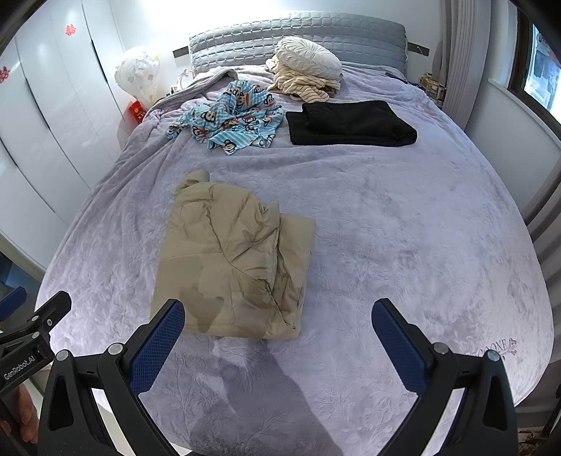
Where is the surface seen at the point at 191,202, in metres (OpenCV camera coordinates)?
(-0.187, -0.054, 0.439)

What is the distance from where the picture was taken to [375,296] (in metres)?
0.398

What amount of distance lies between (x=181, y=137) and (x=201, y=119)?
15.7cm

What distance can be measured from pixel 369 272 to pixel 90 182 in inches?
88.12

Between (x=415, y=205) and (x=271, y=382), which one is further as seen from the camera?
(x=415, y=205)

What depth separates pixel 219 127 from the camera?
793 millimetres

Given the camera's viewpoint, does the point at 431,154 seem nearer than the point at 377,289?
No

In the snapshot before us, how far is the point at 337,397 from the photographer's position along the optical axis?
290 mm

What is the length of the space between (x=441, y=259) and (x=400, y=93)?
1.092m

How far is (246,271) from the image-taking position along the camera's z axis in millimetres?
352

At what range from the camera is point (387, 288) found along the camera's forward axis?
15.92 inches

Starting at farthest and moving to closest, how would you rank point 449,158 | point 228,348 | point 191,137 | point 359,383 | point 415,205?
point 191,137
point 449,158
point 415,205
point 228,348
point 359,383

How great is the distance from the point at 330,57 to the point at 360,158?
2.354ft

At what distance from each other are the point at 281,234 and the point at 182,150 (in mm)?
640

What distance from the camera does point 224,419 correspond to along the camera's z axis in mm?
267

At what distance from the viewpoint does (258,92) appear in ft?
2.732

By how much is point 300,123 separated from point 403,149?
0.388m

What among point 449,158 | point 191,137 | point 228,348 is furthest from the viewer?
point 191,137

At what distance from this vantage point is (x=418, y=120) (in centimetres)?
83.0

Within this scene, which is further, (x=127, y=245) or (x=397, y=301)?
(x=127, y=245)

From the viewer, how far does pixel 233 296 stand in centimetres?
33.6

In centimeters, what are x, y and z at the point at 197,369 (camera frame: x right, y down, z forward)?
(-15.3, 25.9, 32.9)

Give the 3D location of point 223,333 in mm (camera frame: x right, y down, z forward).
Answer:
(-90, 165, 315)
